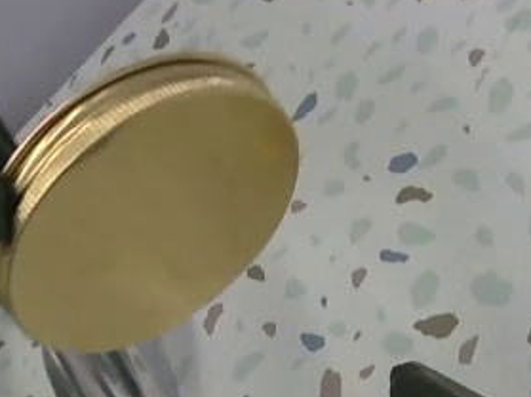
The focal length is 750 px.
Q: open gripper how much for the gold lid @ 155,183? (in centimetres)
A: The width across the gold lid @ 155,183 works out to 7.5 centimetres.
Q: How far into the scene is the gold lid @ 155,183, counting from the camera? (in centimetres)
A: The distance from the camera to the gold lid @ 155,183 is 16.2 centimetres.
